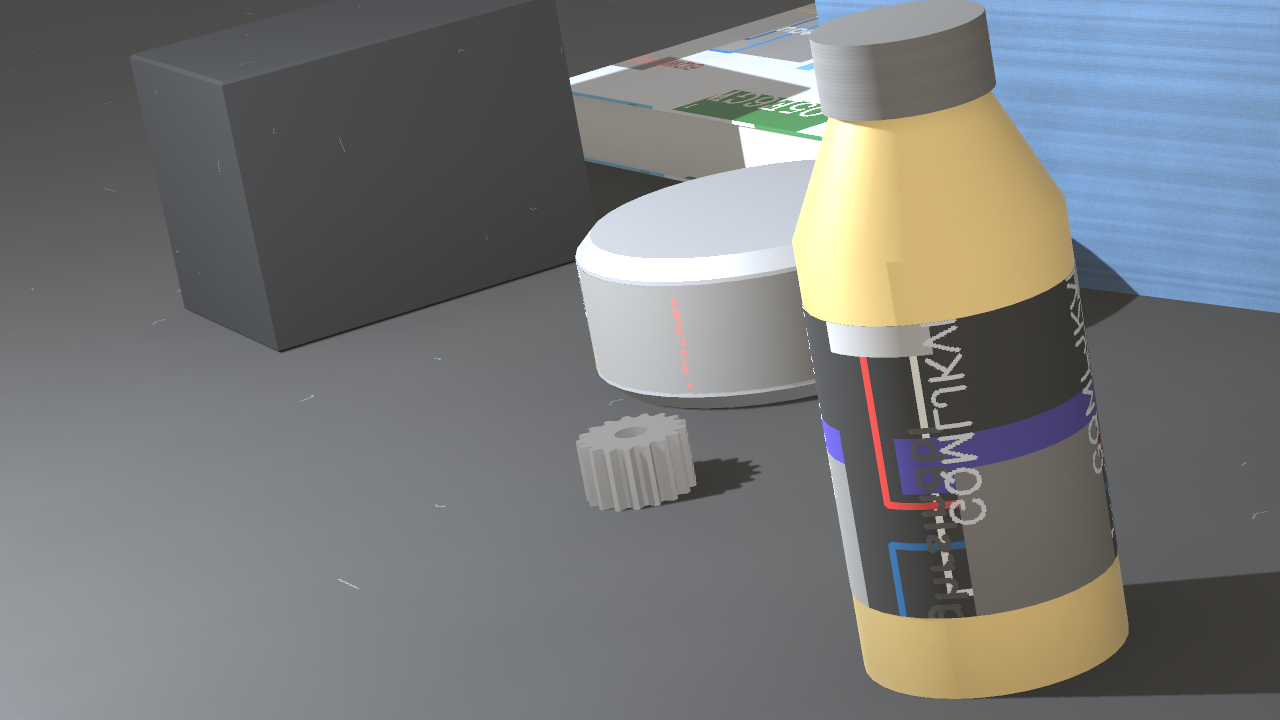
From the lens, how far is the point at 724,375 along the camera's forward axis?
2.640 ft

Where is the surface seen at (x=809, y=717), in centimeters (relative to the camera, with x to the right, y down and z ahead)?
(2.9, 6.2, 63.4)

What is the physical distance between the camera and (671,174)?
3.358 ft

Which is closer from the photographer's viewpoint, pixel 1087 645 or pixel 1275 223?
pixel 1087 645

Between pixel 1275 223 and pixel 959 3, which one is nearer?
pixel 959 3

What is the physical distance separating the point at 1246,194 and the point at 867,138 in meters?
0.213

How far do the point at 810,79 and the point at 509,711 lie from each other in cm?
38.9

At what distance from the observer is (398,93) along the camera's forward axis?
92.3cm

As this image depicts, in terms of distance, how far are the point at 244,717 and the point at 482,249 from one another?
0.278 metres

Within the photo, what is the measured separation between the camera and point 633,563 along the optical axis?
2.379ft

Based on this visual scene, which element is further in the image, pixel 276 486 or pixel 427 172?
pixel 427 172

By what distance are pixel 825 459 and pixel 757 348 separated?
45 millimetres

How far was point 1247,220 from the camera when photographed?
805 millimetres

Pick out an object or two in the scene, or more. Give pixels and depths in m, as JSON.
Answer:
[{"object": "bottle", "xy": [952, 368], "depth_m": 0.611}]

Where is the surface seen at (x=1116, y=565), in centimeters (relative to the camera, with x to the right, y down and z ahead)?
(8.3, 3.6, 64.0)

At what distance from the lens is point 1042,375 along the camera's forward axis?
61.6 cm

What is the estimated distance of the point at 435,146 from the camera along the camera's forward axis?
3.051 ft

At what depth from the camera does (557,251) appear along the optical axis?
3.121 feet
